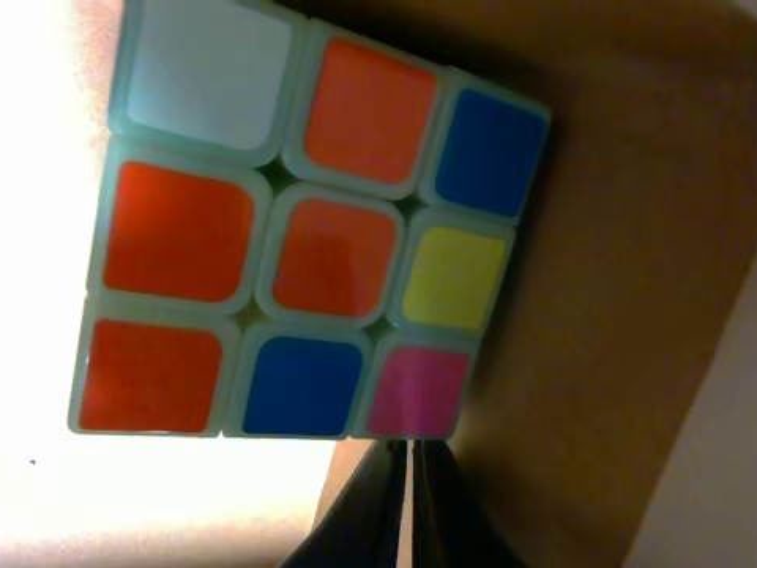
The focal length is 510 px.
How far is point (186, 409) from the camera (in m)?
0.067
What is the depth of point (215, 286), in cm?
6.3
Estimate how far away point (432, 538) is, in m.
0.065
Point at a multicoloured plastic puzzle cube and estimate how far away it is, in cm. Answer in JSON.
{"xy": [294, 289], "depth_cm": 6.7}
